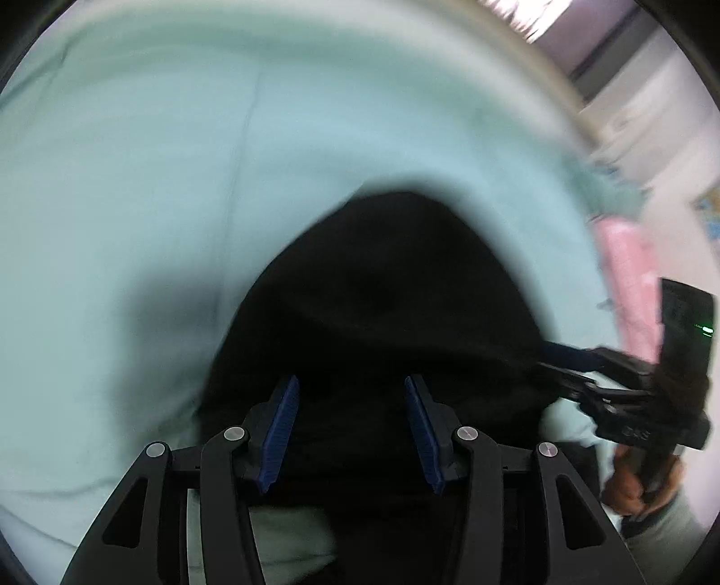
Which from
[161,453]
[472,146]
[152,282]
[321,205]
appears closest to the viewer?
[161,453]

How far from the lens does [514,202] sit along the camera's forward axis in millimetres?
356

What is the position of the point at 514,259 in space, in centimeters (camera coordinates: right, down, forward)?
(20.5, -6.0, 30.9)

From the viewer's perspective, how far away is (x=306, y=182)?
0.661 feet

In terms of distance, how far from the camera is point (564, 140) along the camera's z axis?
521mm

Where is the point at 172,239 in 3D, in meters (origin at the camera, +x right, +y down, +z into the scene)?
(-0.110, -0.041, 0.140)

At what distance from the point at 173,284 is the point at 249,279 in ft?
0.156

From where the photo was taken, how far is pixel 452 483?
0.200 feet

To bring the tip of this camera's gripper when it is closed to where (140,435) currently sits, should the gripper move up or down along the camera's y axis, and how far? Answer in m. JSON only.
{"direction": "down", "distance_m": 0.035}

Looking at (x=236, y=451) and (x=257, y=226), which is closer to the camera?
(x=236, y=451)

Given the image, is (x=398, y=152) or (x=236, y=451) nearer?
(x=236, y=451)

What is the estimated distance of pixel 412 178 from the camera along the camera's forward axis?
0.260 meters

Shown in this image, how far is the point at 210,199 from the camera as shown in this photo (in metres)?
0.159

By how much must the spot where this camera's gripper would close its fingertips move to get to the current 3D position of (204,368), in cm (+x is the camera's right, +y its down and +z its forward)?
(-8.4, 0.0, 0.7)

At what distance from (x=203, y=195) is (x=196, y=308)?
79 millimetres

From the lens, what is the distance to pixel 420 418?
8.6 centimetres

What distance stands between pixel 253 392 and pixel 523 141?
677mm

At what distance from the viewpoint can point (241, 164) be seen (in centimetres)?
17.8

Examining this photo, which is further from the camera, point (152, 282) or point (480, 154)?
point (480, 154)

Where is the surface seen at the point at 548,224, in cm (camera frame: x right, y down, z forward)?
(34.7, -14.6, 39.1)

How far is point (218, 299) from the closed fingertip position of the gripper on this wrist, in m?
0.090

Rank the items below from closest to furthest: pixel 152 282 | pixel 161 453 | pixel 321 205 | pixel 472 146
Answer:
pixel 161 453 → pixel 152 282 → pixel 321 205 → pixel 472 146

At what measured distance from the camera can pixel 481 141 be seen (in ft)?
1.208

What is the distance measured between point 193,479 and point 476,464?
8.1 centimetres

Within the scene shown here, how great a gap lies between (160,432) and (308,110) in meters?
0.293

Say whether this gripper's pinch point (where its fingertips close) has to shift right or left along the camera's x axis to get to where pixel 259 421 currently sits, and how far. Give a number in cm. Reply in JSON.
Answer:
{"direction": "left", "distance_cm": 3.0}

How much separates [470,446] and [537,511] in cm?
3.0
